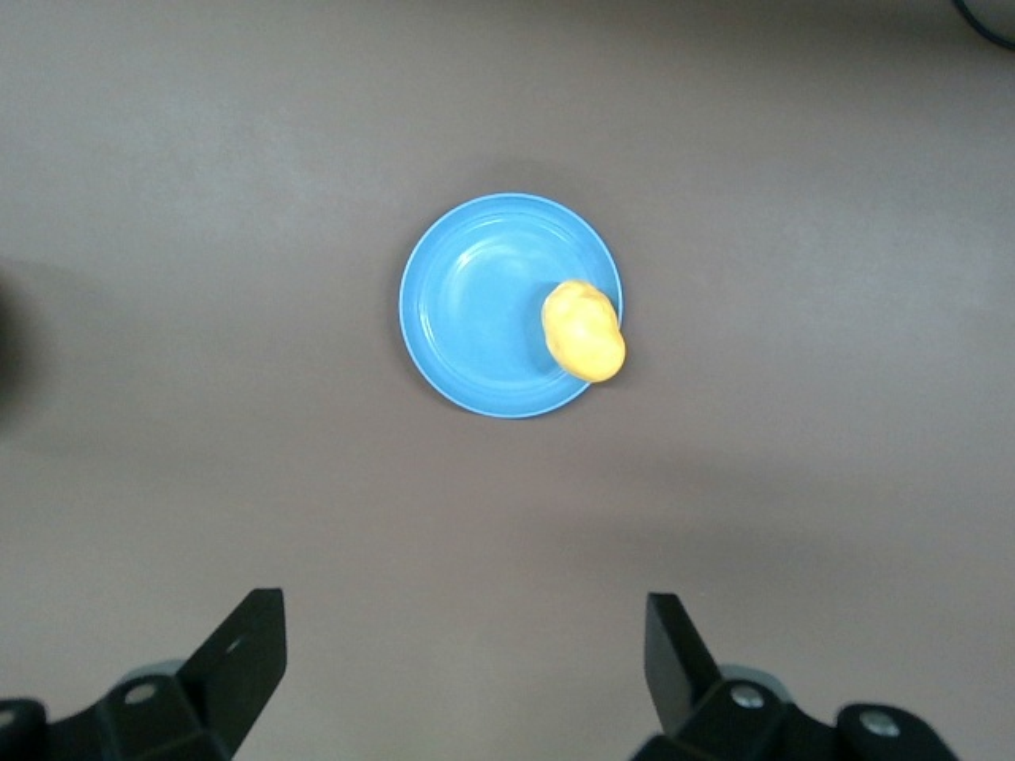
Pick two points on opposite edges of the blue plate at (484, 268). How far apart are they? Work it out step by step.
Real size ≈ 20.1 cm
Opposite edges: (460, 404), (554, 201)
Apparent size = √((554 - 460)² + (404 - 201)²) = 224 px
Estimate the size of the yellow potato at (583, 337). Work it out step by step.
Real size ≈ 9.0 cm
Opposite edges: (568, 280), (595, 381)
Apparent size = √((595 - 568)² + (381 - 280)²) = 105 px
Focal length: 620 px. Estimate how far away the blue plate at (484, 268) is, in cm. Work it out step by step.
Distance from the camera = focal length × real size / apparent size = 620 × 20.1 / 224 = 55.6 cm
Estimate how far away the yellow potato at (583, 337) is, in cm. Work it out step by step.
Distance from the camera = focal length × real size / apparent size = 620 × 9.0 / 105 = 53.1 cm
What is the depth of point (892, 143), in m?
0.562
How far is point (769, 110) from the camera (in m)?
0.555
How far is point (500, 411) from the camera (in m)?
0.565
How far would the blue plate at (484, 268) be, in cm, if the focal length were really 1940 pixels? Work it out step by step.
Distance from the camera = focal length × real size / apparent size = 1940 × 20.1 / 224 = 174.1 cm
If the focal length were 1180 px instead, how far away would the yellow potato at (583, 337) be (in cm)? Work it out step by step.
Distance from the camera = focal length × real size / apparent size = 1180 × 9.0 / 105 = 101.1 cm
